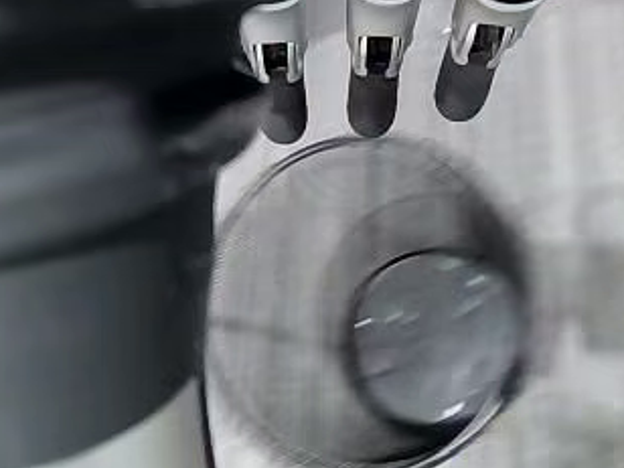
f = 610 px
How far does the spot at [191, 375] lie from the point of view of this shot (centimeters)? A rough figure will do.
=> 7
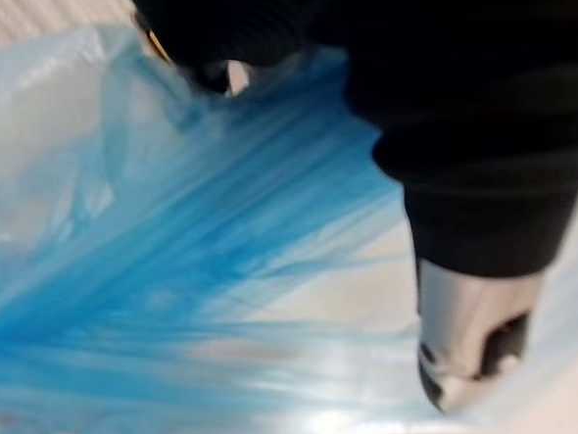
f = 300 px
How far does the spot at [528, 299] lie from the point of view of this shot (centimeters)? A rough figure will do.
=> 6
